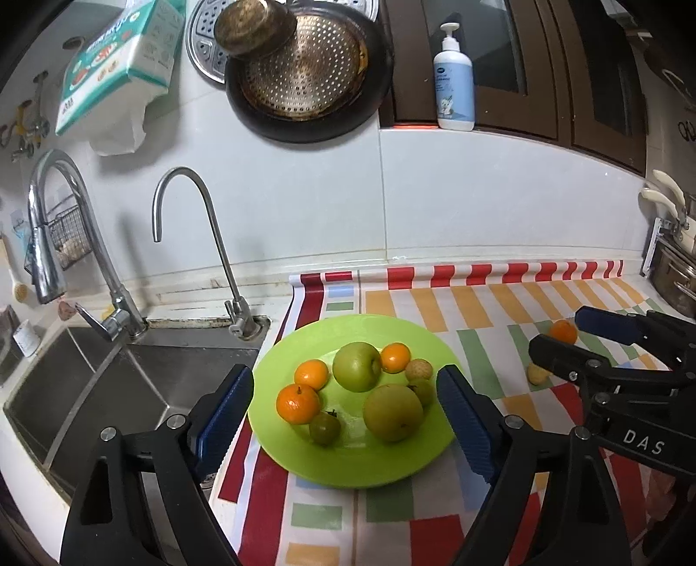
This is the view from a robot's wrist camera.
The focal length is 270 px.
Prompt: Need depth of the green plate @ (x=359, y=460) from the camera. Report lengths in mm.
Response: 189 mm

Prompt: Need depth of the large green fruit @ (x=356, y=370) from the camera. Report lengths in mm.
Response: 238 mm

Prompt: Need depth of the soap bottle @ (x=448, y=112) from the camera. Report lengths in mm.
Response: 303 mm

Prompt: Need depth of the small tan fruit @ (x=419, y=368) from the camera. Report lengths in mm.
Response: 248 mm

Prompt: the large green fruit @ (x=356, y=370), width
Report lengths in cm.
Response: 4.7 cm

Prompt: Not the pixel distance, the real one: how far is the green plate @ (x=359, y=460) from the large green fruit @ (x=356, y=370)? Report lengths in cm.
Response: 8.3 cm

